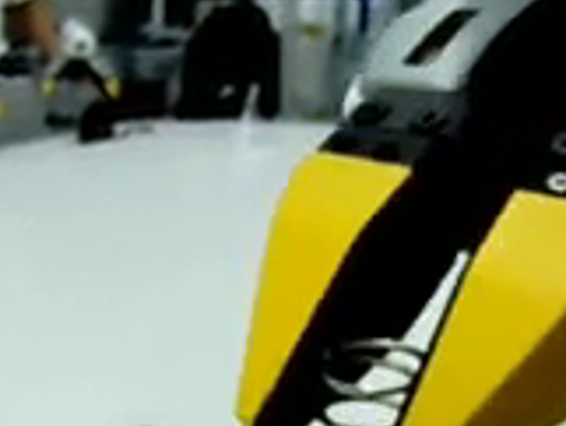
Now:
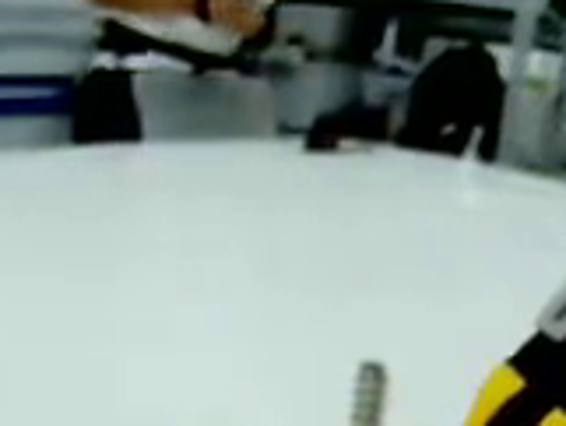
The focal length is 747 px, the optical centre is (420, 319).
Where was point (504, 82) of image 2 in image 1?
[278, 34]
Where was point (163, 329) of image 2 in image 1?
out of view
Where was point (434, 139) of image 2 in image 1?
[212, 104]
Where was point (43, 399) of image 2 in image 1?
out of view
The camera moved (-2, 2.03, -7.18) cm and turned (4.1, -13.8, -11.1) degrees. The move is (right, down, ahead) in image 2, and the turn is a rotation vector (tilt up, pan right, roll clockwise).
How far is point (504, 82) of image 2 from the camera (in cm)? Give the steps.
In image 1: (278, 34)
Lens distortion: too large to triangulate
Depth: about 231.8 cm
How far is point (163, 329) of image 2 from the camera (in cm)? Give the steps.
In image 1: out of view, so can't triangulate
Depth: about 47.4 cm
